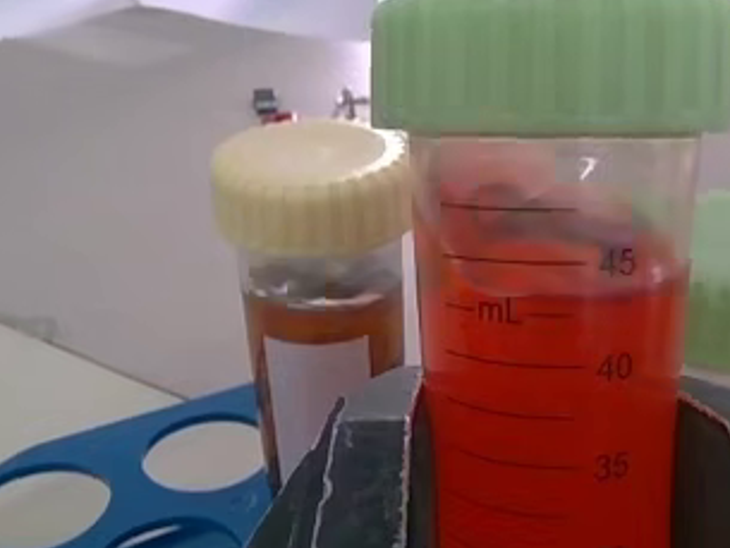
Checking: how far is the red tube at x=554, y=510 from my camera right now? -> 8.3 cm
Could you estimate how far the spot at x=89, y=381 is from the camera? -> 32.6 cm
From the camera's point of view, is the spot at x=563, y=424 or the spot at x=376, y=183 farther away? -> the spot at x=376, y=183
